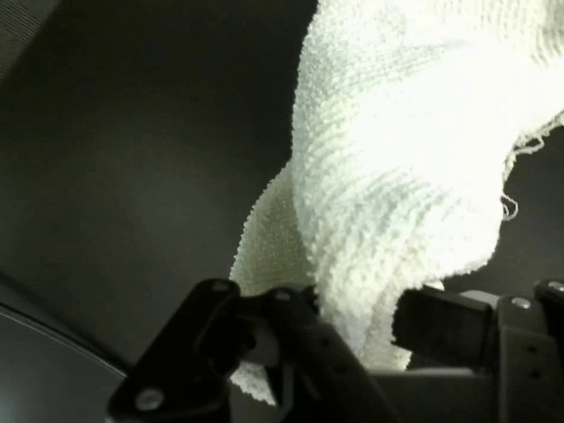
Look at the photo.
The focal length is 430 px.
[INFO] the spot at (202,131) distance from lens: 0.296 metres
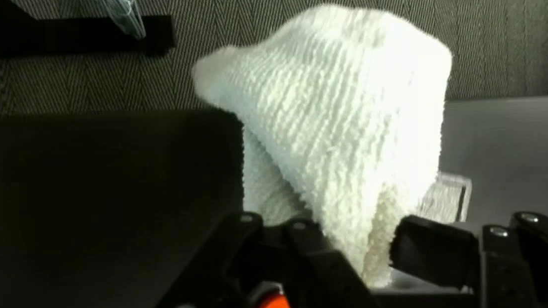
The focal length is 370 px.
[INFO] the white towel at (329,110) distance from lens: 0.139 metres
